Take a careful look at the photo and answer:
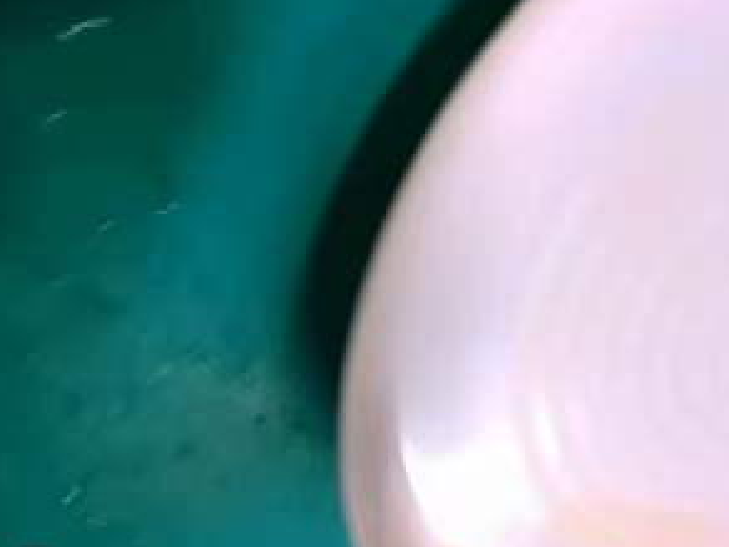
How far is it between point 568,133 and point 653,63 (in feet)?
0.06

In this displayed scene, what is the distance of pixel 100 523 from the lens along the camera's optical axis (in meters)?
0.15

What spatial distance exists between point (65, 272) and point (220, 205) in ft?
0.09

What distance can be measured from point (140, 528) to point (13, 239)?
2.53 inches

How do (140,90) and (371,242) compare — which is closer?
(140,90)

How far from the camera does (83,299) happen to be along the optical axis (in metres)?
0.13

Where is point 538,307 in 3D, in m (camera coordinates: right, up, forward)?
(0.032, -0.006, 0.153)

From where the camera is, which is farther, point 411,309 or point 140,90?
point 411,309

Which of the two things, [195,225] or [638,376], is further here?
[638,376]

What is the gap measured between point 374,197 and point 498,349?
40 mm

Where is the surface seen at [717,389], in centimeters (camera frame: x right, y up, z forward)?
(7.5, -2.5, 17.5)

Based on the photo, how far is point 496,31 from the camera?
0.13 meters

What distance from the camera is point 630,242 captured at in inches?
6.02

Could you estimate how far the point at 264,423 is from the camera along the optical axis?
0.498ft

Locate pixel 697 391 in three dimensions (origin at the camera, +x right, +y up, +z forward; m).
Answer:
(0.070, -0.025, 0.174)

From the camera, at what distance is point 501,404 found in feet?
0.53

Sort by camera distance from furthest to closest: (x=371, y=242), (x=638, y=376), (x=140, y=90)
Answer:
(x=638, y=376), (x=371, y=242), (x=140, y=90)

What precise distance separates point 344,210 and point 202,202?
24mm

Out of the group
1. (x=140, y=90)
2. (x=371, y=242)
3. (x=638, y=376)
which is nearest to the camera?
(x=140, y=90)

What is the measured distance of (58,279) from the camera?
0.13 m

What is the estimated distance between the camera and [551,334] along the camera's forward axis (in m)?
0.16

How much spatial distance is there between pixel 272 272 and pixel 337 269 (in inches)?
0.46

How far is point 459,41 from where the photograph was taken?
5.14 inches
